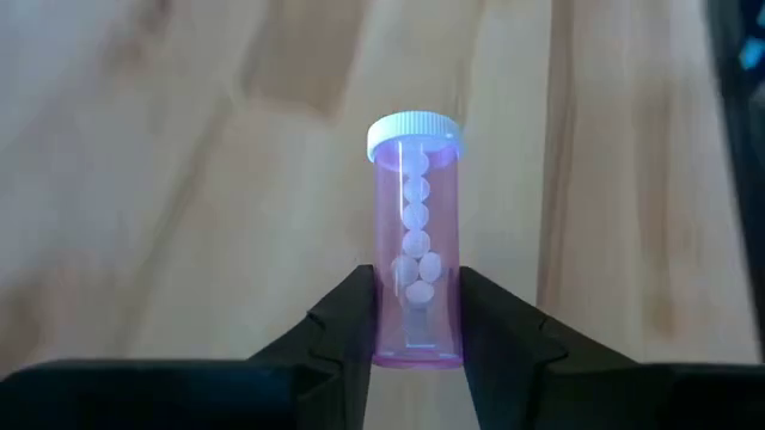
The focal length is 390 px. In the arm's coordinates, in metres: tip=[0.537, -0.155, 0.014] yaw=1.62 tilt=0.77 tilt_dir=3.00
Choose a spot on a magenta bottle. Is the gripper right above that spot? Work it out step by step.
Magenta bottle: at (417, 244)
Where the gripper would land: (420, 285)
Gap right in the image ≈ -0.006 m
Gap up in the image ≈ 0.006 m
Image right, in the arm's axes = (cos(yaw), sin(yaw)) = (cos(1.62), sin(1.62)) = (-0.049, 0.999)
Image up, in the arm's axes = (-sin(yaw), cos(yaw)) = (-0.999, -0.049)
Move = gap right * image right + gap up * image up = -0.006 * (-0.049, 0.999) + 0.006 * (-0.999, -0.049) = (-0.006, -0.006) m
Goal = tip + move = (0.537, -0.155) + (-0.006, -0.006) = (0.531, -0.161) m
Distance to move = sqrt((-0.006)^2 + (-0.006)^2) = 0.008 m
Lined up (within 0.02 m)? 0.008 < 0.02, so yes
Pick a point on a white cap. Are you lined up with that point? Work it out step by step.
White cap: at (415, 129)
Where the gripper would land: (420, 285)
Gap right in the image ≈ -0.007 m
Gap up in the image ≈ 0.033 m
Image right, in the arm's axes = (cos(yaw), sin(yaw)) = (cos(1.62), sin(1.62)) = (-0.049, 0.999)
Image up, in the arm's axes = (-sin(yaw), cos(yaw)) = (-0.999, -0.049)
Move = gap right * image right + gap up * image up = -0.007 * (-0.049, 0.999) + 0.033 * (-0.999, -0.049) = (-0.033, -0.009) m
Goal = tip + move = (0.537, -0.155) + (-0.033, -0.009) = (0.504, -0.164) m
Distance to move = sqrt((-0.033)^2 + (-0.009)^2) = 0.034 m
Lined up (within 0.02 m)? 0.034 >= 0.02, so no
